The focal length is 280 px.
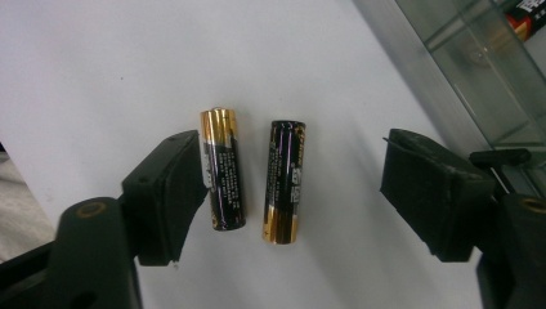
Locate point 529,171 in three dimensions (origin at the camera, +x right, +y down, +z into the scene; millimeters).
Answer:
(80, 5, 86)

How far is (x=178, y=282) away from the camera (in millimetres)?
129

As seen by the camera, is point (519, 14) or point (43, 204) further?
point (43, 204)

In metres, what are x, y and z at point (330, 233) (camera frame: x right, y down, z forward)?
(0.025, 0.035, 0.122)

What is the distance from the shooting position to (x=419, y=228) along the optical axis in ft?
0.268

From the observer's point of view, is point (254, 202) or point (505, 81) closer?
point (505, 81)

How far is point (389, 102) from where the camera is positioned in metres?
0.118

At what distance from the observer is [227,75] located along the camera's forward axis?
4.87 inches

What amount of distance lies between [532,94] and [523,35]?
37 millimetres

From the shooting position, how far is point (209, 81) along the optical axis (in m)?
0.124

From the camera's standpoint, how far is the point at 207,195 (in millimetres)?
127

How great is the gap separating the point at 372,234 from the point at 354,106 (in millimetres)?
56

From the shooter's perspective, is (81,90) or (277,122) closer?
(277,122)

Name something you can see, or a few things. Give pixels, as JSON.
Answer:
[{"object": "battery", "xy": [529, 13]}]

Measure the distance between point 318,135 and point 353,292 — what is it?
7.0 centimetres

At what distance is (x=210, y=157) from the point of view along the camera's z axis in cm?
11.3

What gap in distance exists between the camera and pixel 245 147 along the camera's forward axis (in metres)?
0.124

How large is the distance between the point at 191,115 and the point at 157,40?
0.037 metres
